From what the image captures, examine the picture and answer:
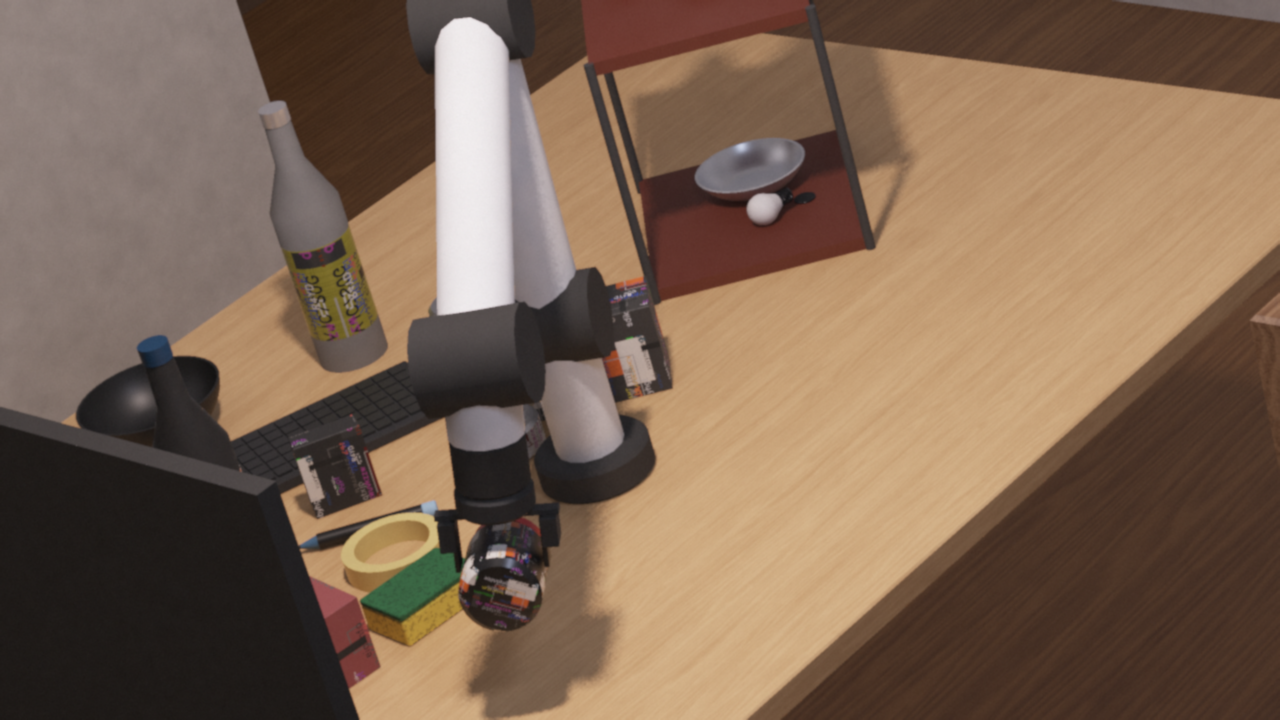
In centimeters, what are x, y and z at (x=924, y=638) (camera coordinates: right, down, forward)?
(37.9, 37.1, 485.0)

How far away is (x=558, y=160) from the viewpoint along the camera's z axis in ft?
13.87

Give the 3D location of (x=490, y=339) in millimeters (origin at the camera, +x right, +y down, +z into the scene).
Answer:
(-126, -17, 3081)

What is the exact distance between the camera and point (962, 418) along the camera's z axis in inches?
137.24

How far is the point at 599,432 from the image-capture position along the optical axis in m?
3.52

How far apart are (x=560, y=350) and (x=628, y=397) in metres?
0.24

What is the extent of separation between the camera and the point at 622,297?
144.33 inches

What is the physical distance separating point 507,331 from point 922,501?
1.641 feet

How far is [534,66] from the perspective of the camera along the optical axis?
684.6cm

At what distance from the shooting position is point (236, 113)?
17.673 ft

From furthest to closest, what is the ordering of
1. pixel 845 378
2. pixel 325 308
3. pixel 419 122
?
pixel 419 122, pixel 325 308, pixel 845 378

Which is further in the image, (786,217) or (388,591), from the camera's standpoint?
(786,217)

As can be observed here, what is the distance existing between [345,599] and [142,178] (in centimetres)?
206.1

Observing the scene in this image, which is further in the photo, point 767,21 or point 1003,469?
point 767,21

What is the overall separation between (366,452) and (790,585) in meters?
0.53

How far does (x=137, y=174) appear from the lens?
5.27 meters

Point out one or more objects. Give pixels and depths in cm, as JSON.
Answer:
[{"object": "bulb", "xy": [768, 206], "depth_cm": 389.5}, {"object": "bowl", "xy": [750, 168], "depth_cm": 403.1}]

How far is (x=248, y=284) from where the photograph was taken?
545.6cm
